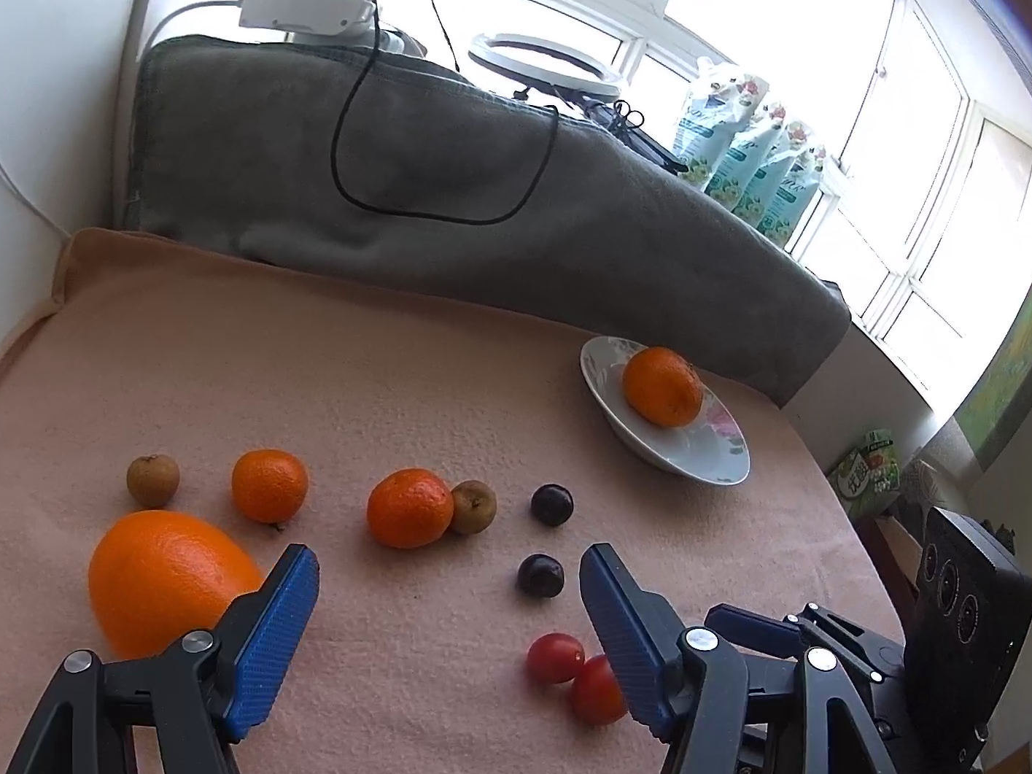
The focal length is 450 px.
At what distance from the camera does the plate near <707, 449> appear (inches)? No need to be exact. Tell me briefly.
The plate near <707, 449> appears at a camera distance of 14 inches.
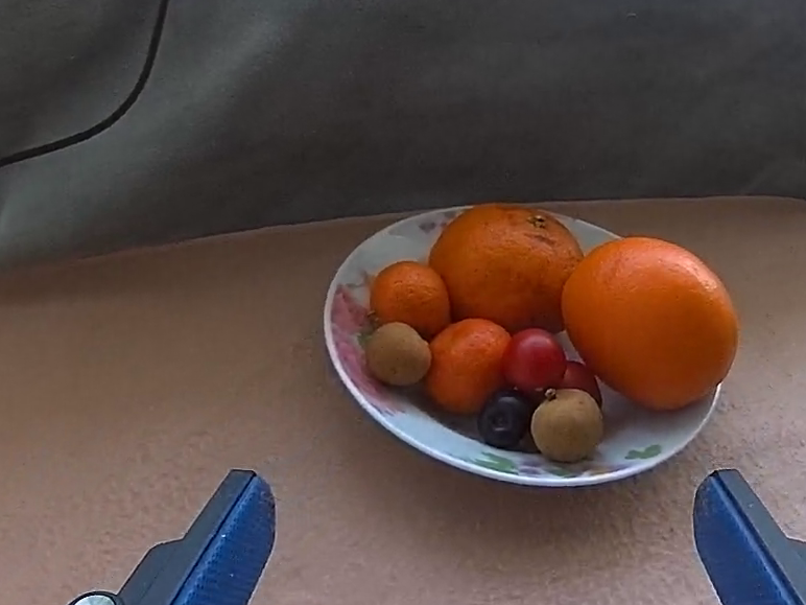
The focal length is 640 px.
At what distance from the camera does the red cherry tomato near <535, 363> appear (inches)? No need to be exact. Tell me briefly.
The red cherry tomato near <535, 363> appears at a camera distance of 10 inches.
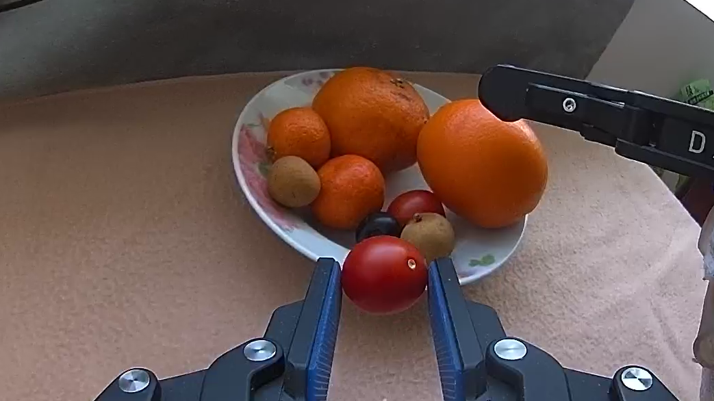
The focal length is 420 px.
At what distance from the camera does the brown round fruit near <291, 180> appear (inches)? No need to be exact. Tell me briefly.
The brown round fruit near <291, 180> appears at a camera distance of 8 inches.
